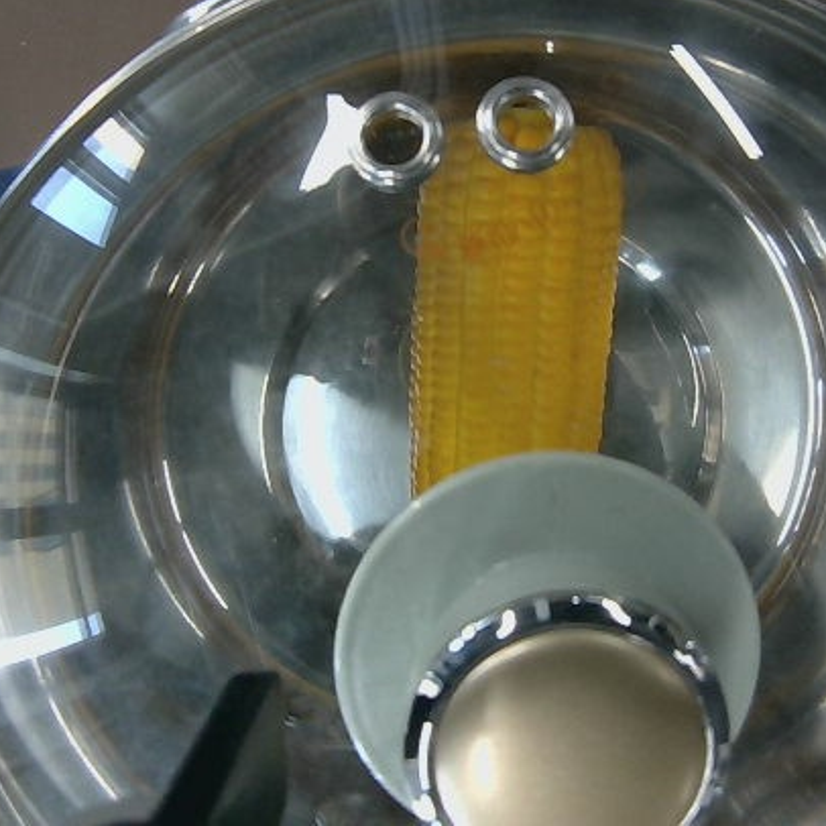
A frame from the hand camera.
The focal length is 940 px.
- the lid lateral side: Left
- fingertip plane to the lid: 7.6 cm
